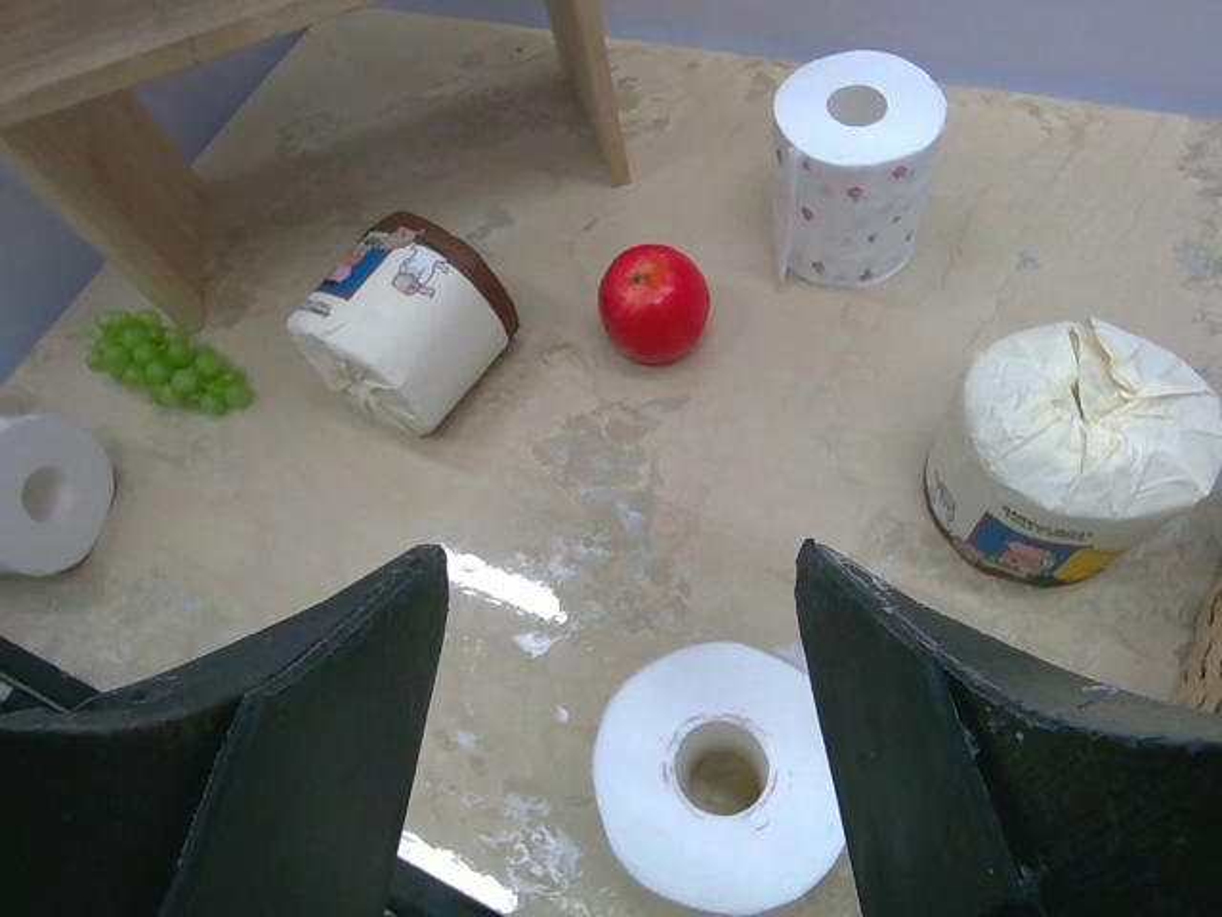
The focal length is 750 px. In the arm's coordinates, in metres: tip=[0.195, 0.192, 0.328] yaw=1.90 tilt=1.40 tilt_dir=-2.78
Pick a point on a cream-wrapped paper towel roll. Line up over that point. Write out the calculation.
Cream-wrapped paper towel roll: pixel (409, 319)
Where the gripper would land: (704, 744)
Gap right in the picture: about -0.173 m
Gap up in the picture: about 0.261 m
Picture right, in the arm's axes = (cos(yaw), sin(yaw)) = (cos(1.90), sin(1.90)) = (-0.323, 0.946)
Picture up, in the arm's axes = (-sin(yaw), cos(yaw)) = (-0.946, -0.323)
Move = gap right * picture right + gap up * picture up = -0.173 * (-0.323, 0.946) + 0.261 * (-0.946, -0.323) = (-0.191, -0.248) m
Target = tip + move = (0.195, 0.192) + (-0.191, -0.248) = (0.004, -0.056) m
Distance to move = sqrt((-0.191)^2 + (-0.248)^2) = 0.313 m
Already lined up (within 0.02 m)? 0.313 >= 0.02, so no
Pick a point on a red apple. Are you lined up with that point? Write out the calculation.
Red apple: pixel (652, 291)
Where the gripper would land: (704, 744)
Gap right in the picture: about -0.022 m
Gap up in the picture: about 0.286 m
Picture right, in the arm's axes = (cos(yaw), sin(yaw)) = (cos(1.90), sin(1.90)) = (-0.323, 0.946)
Picture up, in the arm's axes = (-sin(yaw), cos(yaw)) = (-0.946, -0.323)
Move = gap right * picture right + gap up * picture up = -0.022 * (-0.323, 0.946) + 0.286 * (-0.946, -0.323) = (-0.263, -0.113) m
Target = tip + move = (0.195, 0.192) + (-0.263, -0.113) = (-0.068, 0.079) m
Distance to move = sqrt((-0.263)^2 + (-0.113)^2) = 0.286 m
Lined up (within 0.02 m)? 0.286 >= 0.02, so no
